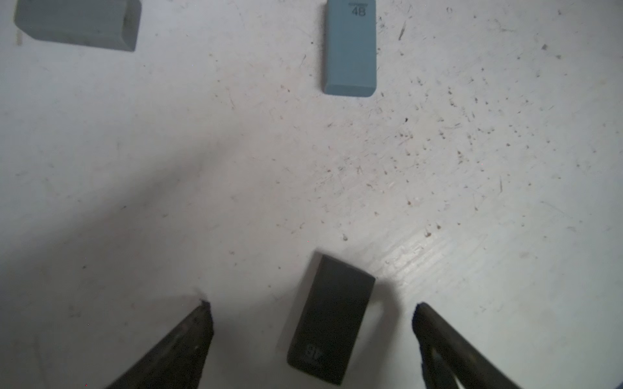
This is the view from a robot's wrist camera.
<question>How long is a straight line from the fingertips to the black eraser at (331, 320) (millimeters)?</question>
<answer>About 9 mm</answer>
